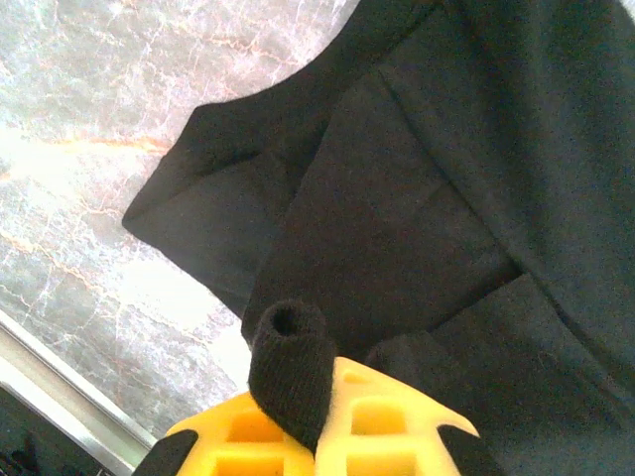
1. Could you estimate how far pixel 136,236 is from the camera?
17.9 cm from the camera.
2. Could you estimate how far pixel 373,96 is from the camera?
19.0 cm from the camera.
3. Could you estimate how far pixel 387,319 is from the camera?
20.4 cm from the camera.
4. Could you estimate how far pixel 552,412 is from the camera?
21.0 cm from the camera.
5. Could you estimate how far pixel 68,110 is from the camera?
18.4 cm from the camera.
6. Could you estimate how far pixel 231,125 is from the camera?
18.7 cm from the camera.
